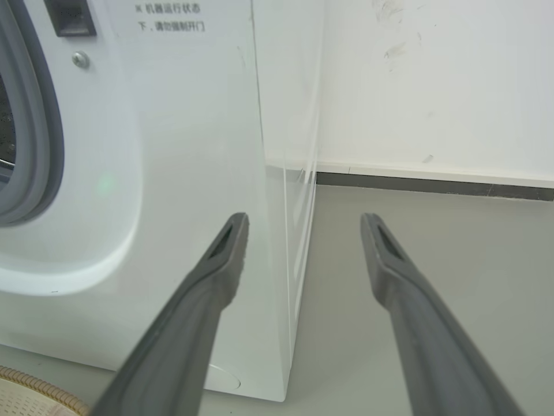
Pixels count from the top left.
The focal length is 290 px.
The distance from the camera to the spot at (104, 163) minus the distance to the spot at (217, 99) comes out to 0.067 m.
From the viewpoint of this photo, the spot at (122, 49) is 0.135 m away.
Of the spot at (153, 87) and the spot at (28, 181), the one nearer the lens is the spot at (153, 87).
From where the picture was taken, the spot at (300, 396) is about 0.429 m away.
The real-world distance between the spot at (153, 87) and the spot at (28, 181) is approximately 0.165 m.
The spot at (500, 210) appears at a camera distance of 0.724 m.
The spot at (217, 99) and the spot at (104, 163) are 0.115 m apart.
